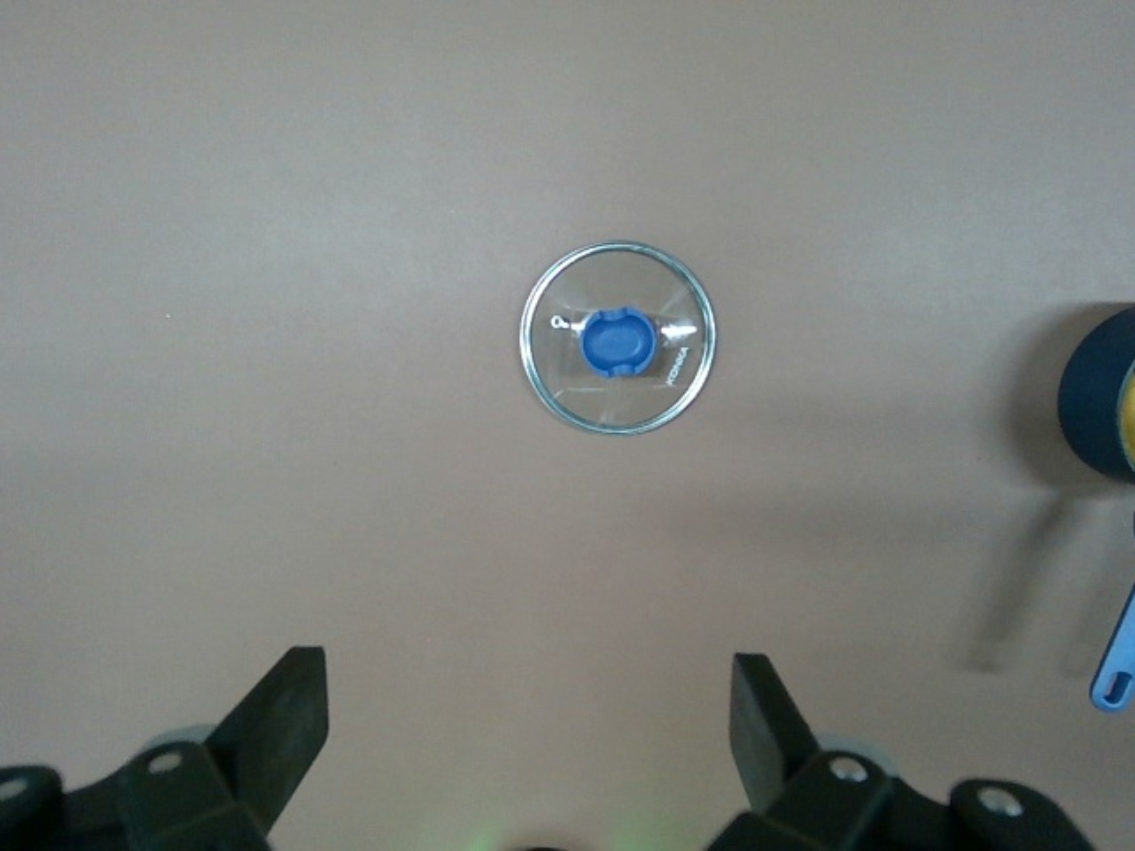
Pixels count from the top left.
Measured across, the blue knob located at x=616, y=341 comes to 0.061m.
